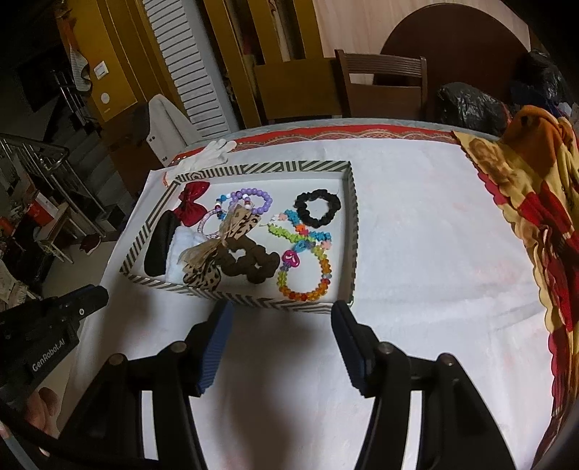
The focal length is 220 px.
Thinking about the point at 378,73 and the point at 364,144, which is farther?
the point at 378,73

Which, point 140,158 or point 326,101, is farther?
point 140,158

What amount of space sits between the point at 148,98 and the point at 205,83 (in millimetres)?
286

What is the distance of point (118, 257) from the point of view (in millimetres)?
353

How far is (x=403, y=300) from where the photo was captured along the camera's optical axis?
0.693 ft

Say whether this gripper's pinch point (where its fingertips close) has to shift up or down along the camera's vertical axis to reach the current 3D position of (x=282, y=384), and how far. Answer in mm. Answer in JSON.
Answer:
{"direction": "down", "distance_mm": 99}

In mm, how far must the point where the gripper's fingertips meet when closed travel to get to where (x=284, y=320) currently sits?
107

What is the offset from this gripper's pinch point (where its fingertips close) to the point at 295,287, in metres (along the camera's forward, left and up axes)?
(0.117, -0.017, -0.009)

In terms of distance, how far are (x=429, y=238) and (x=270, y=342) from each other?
0.785 ft

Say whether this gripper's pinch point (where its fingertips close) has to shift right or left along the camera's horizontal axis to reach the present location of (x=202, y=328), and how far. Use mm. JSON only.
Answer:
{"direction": "left", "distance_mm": 35}

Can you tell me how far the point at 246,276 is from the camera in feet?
0.84

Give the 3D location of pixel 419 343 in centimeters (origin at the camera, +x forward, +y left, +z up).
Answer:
(18.0, -14.4, -9.9)

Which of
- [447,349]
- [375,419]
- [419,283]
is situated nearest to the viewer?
[375,419]

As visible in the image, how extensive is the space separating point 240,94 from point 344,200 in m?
0.87

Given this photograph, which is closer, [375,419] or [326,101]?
[375,419]

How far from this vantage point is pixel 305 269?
0.844 feet

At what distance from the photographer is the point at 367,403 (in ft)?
0.52

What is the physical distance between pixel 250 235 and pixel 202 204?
0.428 ft

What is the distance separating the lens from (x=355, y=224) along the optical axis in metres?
0.25

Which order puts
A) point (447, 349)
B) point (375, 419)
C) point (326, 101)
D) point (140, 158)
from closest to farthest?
point (375, 419) → point (447, 349) → point (326, 101) → point (140, 158)

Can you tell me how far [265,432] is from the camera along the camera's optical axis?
0.16 meters

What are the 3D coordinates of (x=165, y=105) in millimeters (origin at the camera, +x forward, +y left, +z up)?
(722, 493, 617)

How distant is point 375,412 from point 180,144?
106.2 cm

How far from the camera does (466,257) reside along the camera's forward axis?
21.7 centimetres

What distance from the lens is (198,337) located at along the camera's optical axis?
0.08 m

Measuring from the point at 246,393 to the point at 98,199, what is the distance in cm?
245.4

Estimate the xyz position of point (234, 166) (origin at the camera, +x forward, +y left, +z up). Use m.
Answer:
(0.360, 0.077, 0.139)
